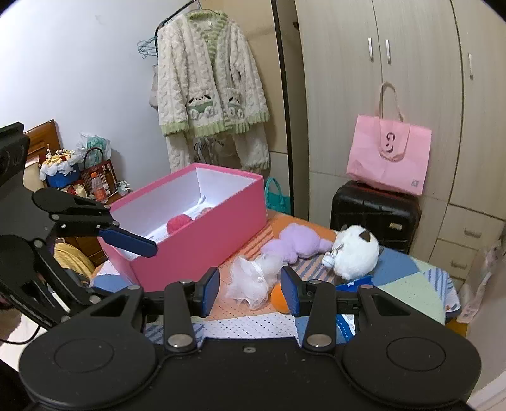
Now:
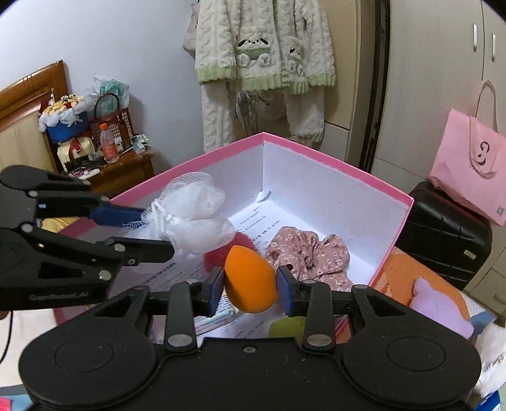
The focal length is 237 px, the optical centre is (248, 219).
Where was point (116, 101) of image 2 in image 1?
[100, 154]
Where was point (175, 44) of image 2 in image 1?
[143, 100]
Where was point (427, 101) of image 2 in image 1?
[340, 115]
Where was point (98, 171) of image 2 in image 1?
hidden
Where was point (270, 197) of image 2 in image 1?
[205, 200]
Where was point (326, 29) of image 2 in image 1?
[256, 76]
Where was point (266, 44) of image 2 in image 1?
[209, 99]
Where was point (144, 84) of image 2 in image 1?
[121, 138]
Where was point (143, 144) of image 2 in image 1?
[126, 188]
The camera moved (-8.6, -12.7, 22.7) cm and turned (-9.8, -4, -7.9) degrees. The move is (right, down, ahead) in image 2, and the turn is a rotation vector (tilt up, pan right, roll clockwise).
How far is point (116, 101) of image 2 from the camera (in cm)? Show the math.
Same point in image 1: (100, 154)
Lens distortion: too large to triangulate
Estimated depth ≈ 89.7 cm
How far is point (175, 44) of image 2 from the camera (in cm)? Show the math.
Same point in image 1: (143, 100)
Lens distortion: too large to triangulate
Estimated depth ≈ 97.9 cm
